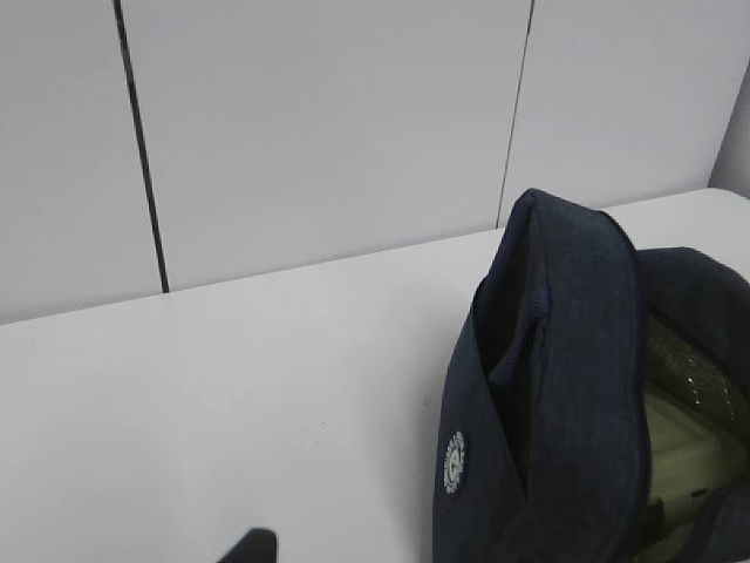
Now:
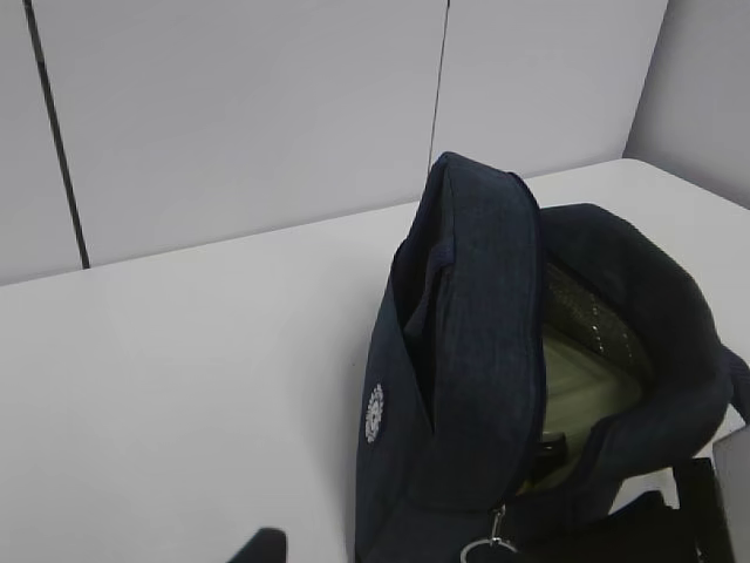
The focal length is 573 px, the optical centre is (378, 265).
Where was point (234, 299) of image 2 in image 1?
[307, 329]
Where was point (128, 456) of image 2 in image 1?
[203, 488]
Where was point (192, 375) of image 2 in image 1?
[265, 406]
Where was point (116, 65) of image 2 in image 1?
[203, 97]
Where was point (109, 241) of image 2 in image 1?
[187, 265]
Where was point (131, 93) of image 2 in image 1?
[216, 123]
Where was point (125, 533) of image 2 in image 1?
out of view
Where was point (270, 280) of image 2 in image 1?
[341, 310]
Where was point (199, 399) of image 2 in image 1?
[272, 431]
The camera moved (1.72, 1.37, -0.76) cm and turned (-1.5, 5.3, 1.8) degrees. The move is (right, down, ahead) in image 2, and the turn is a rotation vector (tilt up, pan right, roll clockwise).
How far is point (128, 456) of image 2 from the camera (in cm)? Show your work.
In image 1: (203, 488)
Lens distortion: small
Without the rotation = (203, 488) rotated by (1.5, -5.3, -1.8) degrees = (152, 484)
Disparity in y = 484 - 456 = 28 px
Pixels from centre = 484 - 265 = 219 px
Depth = (focal length * move down - pixels from centre * move ahead) / disparity = (573 * 1.37 - 219 * (-0.76)) / 28 = (785.01 - (-166.44)) / 28 = 951.45 / 28 = 34.0 cm
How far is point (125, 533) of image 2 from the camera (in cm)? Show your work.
In image 1: out of view, so can't triangulate
Depth by eye ≈ 31.2 cm
